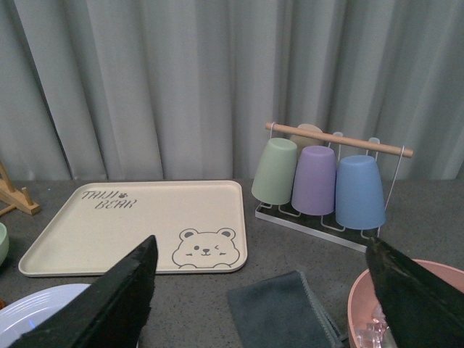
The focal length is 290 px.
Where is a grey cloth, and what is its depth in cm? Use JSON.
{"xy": [279, 310], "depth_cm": 39.5}
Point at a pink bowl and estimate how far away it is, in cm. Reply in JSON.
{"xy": [362, 304], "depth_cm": 34.5}
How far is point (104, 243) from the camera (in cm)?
52.4
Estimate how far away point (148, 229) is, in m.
0.556
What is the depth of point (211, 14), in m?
0.542
